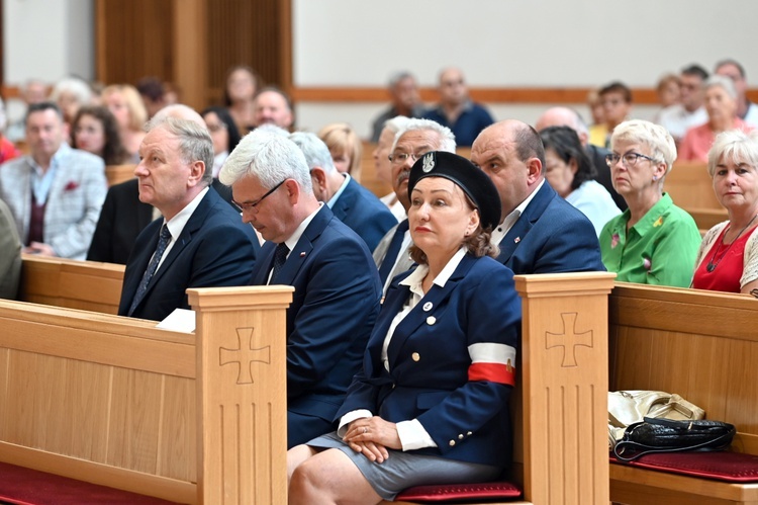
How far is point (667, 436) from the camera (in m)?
6.770
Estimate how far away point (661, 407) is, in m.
7.004
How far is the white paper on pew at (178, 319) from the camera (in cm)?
653.1
